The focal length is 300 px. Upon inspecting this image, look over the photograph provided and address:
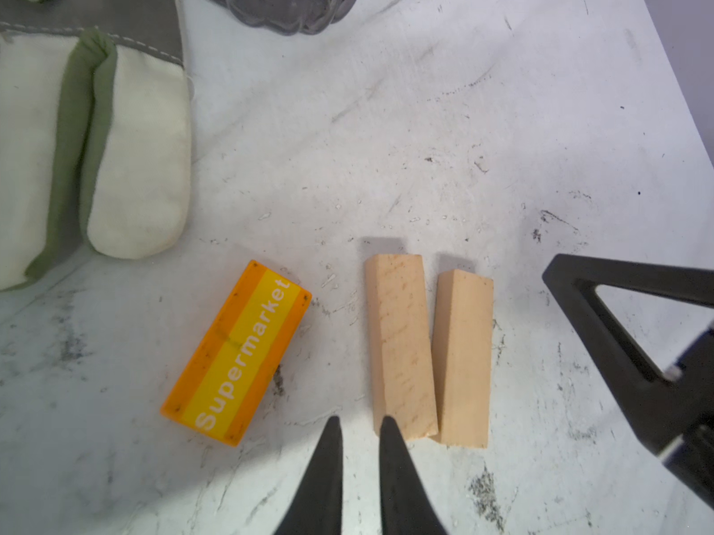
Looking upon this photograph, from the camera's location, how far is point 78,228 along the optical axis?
4.59 inches

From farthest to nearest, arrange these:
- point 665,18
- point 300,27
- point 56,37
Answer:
1. point 665,18
2. point 300,27
3. point 56,37

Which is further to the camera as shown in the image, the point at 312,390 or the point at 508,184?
the point at 508,184

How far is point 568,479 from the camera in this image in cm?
16.4

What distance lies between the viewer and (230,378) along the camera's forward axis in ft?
0.36

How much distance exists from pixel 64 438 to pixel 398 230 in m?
0.15

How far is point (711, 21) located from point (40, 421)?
23.76 inches

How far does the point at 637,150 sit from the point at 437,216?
0.704 ft

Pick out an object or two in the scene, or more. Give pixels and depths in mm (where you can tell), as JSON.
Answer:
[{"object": "cream-and-green cloth glove", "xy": [59, 152], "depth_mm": 107}, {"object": "vase", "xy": [287, 13]}, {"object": "tan bars", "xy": [401, 343], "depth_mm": 133}, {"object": "orange rectangular block", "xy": [235, 351], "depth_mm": 113}]

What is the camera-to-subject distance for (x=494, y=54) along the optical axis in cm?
21.0

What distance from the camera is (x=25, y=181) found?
0.10 metres

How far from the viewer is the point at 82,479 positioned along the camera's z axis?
10.5 cm

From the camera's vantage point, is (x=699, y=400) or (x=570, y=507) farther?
(x=570, y=507)

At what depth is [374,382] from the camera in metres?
0.14

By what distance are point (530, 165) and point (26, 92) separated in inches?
9.92

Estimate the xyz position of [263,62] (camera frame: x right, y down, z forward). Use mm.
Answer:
(-47, -97, 153)

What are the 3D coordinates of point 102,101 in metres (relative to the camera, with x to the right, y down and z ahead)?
(-0.097, -0.059, 0.117)

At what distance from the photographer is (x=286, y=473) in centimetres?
12.4
